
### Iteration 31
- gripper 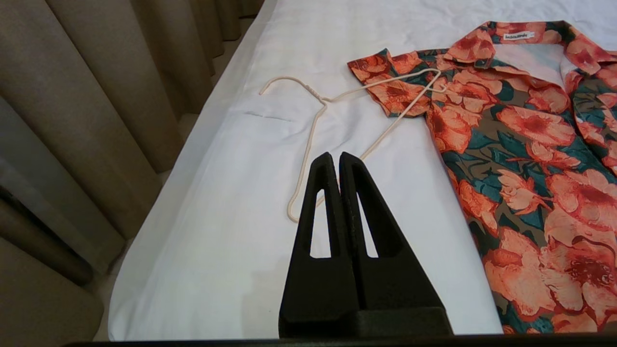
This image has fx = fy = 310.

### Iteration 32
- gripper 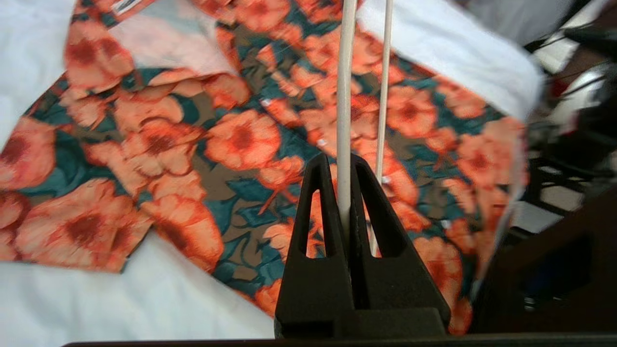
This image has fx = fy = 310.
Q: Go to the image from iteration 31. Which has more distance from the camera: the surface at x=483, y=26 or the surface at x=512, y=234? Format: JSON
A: {"result": "surface at x=483, y=26"}
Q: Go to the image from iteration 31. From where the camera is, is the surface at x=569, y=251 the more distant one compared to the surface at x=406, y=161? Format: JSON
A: {"result": false}
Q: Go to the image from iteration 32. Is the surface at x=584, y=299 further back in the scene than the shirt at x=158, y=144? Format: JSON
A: {"result": false}
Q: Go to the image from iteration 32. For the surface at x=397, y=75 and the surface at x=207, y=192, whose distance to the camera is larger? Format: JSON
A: {"result": "surface at x=397, y=75"}
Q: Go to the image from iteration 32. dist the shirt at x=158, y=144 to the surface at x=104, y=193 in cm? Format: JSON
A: {"result_cm": 8.7}
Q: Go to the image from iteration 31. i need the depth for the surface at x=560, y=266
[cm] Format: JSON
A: {"result_cm": 31.4}
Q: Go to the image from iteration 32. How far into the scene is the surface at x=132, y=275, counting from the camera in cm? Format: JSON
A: {"result_cm": 32.9}
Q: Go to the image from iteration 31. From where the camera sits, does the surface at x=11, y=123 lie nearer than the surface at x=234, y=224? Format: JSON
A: {"result": false}
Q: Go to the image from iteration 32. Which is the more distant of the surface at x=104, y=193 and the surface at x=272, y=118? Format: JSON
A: {"result": "surface at x=272, y=118"}
